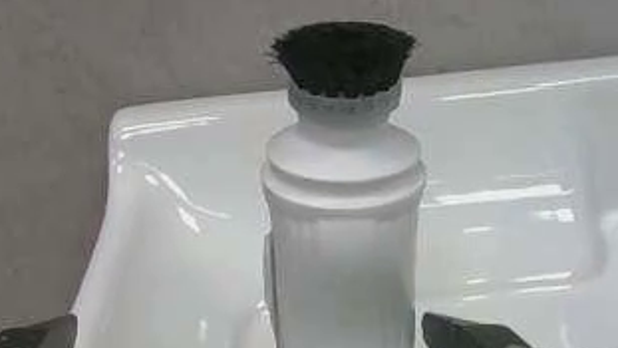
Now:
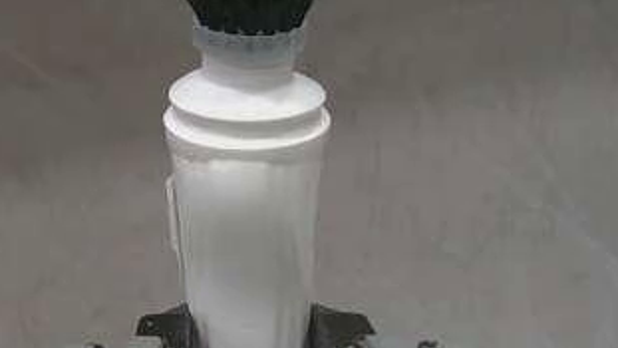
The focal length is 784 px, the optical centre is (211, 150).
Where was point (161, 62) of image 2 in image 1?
out of view
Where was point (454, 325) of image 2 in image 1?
out of view
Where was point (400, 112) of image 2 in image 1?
out of view
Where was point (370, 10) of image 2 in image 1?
out of view
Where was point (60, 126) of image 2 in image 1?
out of view
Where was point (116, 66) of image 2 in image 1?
out of view
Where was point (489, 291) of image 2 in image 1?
out of view
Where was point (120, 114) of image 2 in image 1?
out of view
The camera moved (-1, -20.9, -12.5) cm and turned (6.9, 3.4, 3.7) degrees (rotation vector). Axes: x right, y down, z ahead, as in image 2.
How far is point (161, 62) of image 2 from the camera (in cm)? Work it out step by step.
Match in image 1: out of view, so can't triangulate
Depth by eye ≈ 42.4 cm
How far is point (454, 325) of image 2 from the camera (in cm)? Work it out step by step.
Match in image 1: out of view, so can't triangulate
Depth by eye ≈ 47.7 cm
